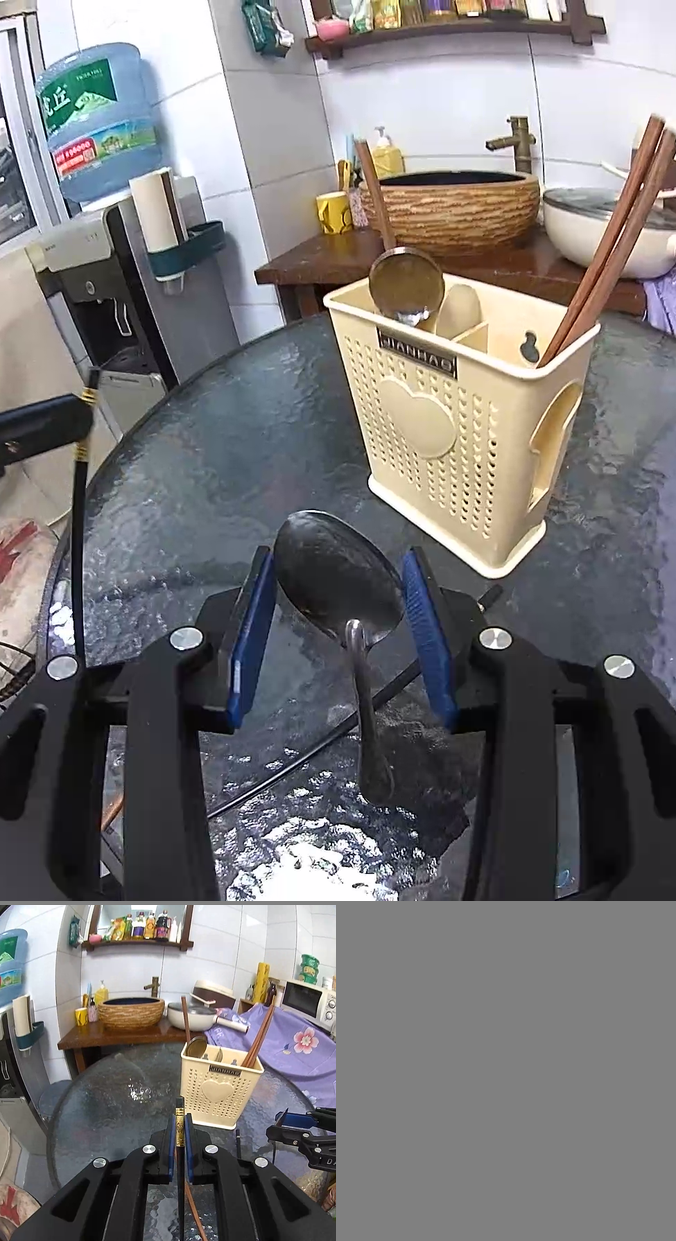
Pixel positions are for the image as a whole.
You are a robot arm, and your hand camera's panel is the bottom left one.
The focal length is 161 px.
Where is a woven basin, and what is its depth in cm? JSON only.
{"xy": [131, 1012], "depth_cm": 69.2}
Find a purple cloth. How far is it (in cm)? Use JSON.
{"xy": [299, 1047], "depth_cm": 70.3}
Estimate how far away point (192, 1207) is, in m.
0.186
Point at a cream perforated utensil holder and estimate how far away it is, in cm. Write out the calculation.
Position in the image: (221, 1093)
Endpoints: (181, 1081), (252, 1092)
Apparent size = √((252 − 181)² + (1092 − 1081)²) = 72 px
Real size ≈ 13.0 cm
Distance from the camera = focal length × real size ÷ apparent size = 161 × 13.0 ÷ 72 = 29.1 cm
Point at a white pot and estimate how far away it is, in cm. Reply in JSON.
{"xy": [192, 1015], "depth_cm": 76.8}
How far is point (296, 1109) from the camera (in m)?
0.400
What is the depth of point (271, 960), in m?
0.952
